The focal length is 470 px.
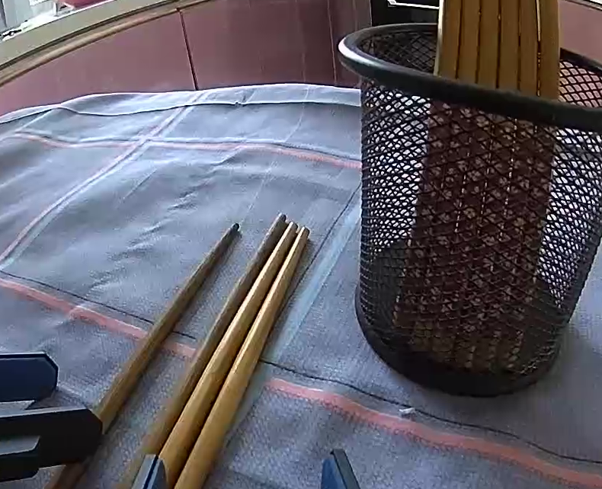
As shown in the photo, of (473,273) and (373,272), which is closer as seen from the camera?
(473,273)

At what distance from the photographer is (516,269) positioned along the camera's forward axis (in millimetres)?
115

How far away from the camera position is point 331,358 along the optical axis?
15.6cm

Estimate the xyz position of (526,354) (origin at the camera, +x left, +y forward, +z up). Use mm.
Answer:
(-72, 134, -31)

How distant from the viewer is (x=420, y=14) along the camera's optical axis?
80.94 inches

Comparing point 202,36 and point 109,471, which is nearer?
point 109,471

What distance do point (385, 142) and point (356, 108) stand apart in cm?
20.7

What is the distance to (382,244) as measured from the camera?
0.452ft

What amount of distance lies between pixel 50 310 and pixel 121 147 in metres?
0.171

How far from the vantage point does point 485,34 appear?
14.0cm

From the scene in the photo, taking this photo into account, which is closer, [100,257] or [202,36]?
[100,257]

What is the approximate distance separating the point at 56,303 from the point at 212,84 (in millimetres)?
1165

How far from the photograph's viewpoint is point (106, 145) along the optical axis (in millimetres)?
330

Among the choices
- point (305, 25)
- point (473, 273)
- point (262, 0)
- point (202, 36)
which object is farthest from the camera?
point (305, 25)

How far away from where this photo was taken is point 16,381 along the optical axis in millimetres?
137

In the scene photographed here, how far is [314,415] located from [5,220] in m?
0.236

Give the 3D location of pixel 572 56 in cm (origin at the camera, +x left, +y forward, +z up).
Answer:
(-9.3, 13.2, 6.9)

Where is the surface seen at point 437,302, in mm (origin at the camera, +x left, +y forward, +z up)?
(-39, 131, -15)

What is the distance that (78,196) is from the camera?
0.869 feet

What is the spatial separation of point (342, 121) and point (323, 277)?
150mm

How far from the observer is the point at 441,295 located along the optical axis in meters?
0.129

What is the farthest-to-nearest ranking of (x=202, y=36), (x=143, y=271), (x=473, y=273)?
(x=202, y=36) → (x=143, y=271) → (x=473, y=273)

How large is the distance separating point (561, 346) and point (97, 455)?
0.543ft
